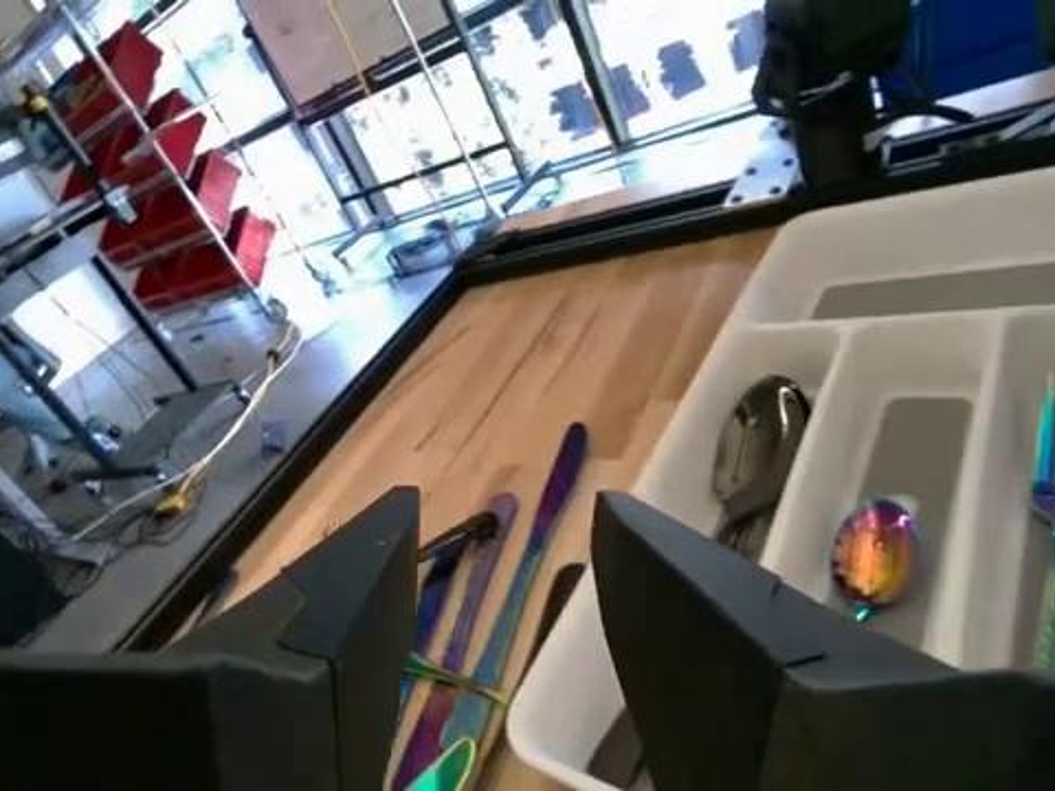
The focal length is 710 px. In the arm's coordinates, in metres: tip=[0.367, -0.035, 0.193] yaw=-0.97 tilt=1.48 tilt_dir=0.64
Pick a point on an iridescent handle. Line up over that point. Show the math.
Iridescent handle: pixel (1047, 644)
Going straight down, the gripper lands: below the image
Gap right in the image ≈ 0.127 m
Gap up in the image ≈ 0.085 m
Image right, in the arm's axes = (cos(yaw), sin(yaw)) = (cos(-0.97), sin(-0.97)) = (0.565, -0.825)
Image up, in the arm's axes = (-sin(yaw), cos(yaw)) = (0.825, 0.565)
Move = gap right × image right + gap up × image up = 0.127 × (0.565, -0.825) + 0.085 × (0.825, 0.565) = (0.142, -0.057) m
Goal = tip + move = (0.367, -0.035) + (0.142, -0.057) = (0.509, -0.092) m
Length of the move = √(0.142² + (-0.057)²) = 0.153 m
Lined up before the move (within 0.02 m)? 0.153 ≥ 0.02, so no
